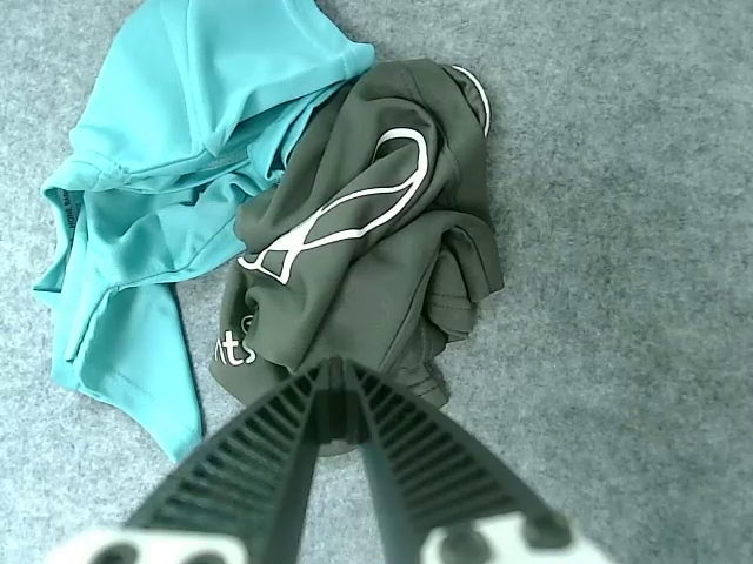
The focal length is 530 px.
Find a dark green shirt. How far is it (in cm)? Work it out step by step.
Position in the image: (377, 210)
Edge pixels: (235, 229), (493, 235)
Apparent size = sqrt((493 - 235)^2 + (235 - 229)^2) = 258 px
Real size ≈ 11.5 cm
Depth = focal length * real size / apparent size = 530 * 11.5 / 258 = 23.6 cm
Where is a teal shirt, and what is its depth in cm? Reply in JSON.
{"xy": [178, 116], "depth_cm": 23.7}
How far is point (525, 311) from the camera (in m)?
0.264
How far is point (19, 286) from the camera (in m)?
0.271
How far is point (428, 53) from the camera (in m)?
0.255
